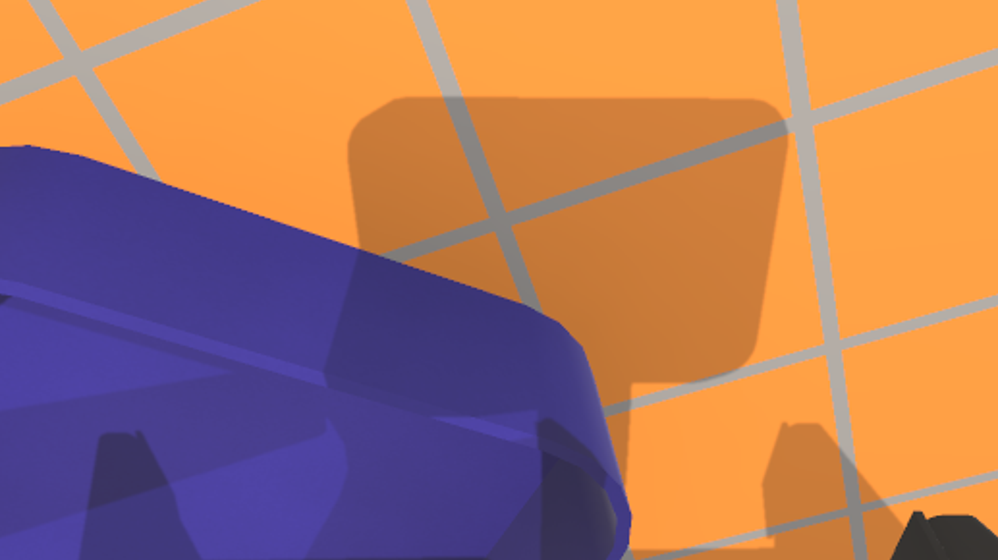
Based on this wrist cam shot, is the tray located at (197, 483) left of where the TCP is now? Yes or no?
Yes.
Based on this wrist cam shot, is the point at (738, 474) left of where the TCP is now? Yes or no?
No.
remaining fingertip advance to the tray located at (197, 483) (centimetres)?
~4.6 cm.
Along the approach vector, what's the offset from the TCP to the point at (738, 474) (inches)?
~2.0 in.
